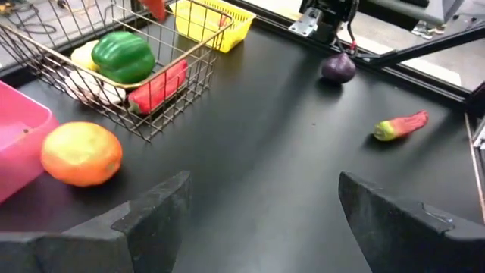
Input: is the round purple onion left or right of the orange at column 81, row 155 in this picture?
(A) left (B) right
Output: B
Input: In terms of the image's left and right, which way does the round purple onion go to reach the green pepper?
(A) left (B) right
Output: A
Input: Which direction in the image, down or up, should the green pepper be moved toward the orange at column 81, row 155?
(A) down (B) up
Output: A
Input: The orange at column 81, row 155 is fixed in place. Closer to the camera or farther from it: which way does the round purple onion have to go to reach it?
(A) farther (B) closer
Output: B
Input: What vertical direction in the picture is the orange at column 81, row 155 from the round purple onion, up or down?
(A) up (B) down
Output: B
